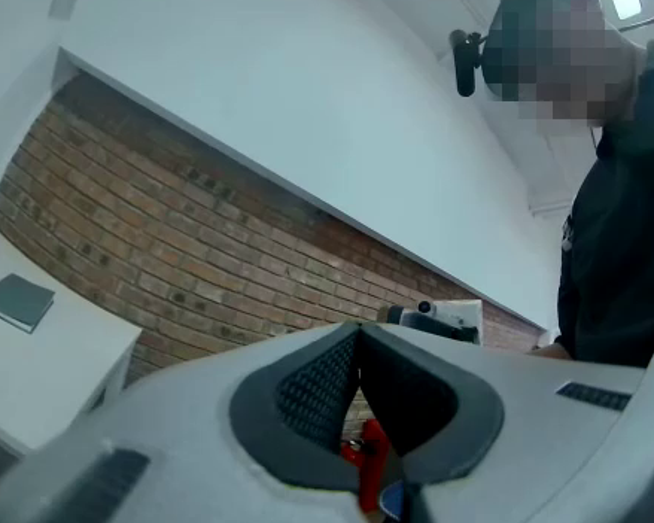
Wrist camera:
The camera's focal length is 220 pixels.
Tell me the depth offset from the spot at pixel (392, 163) to the spot at pixel (426, 43). (Unit: cm)
=> approximately 15.0 cm
What's the range from the camera to the spot at pixel (541, 160)? (Unit: cm)
=> approximately 149.3 cm
How far off is the spot at pixel (283, 286) from whoever took this picture? (Unit: cm)
=> approximately 83.6 cm
Can you measure the spot at pixel (535, 295) to the spot at pixel (394, 228)? (Unit: cm)
=> approximately 226.5 cm
